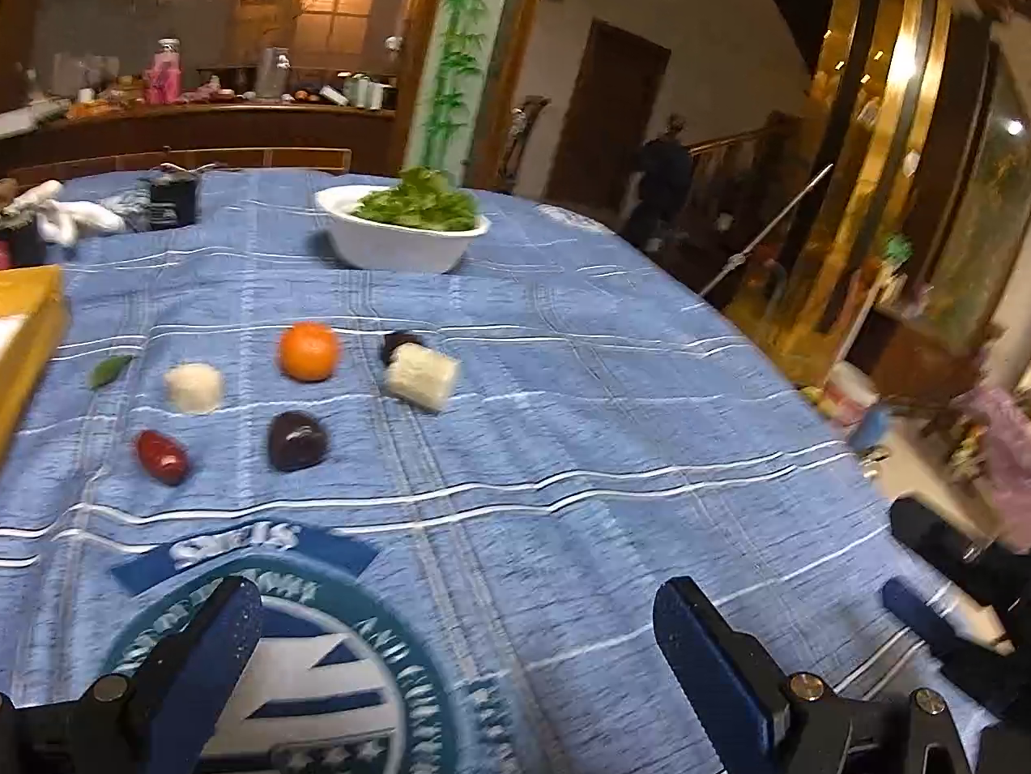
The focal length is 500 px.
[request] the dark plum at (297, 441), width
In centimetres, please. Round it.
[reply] Something like 3 cm.
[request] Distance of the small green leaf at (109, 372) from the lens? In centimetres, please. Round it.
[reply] Maybe 23 cm.
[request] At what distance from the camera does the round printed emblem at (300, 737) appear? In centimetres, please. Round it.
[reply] Close to 13 cm.
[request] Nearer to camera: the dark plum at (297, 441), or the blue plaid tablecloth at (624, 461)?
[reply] Going with the dark plum.
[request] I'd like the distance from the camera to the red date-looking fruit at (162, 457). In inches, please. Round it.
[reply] Approximately 7 in.
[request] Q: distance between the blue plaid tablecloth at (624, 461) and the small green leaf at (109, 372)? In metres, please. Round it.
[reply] Estimated: 0.30 m.
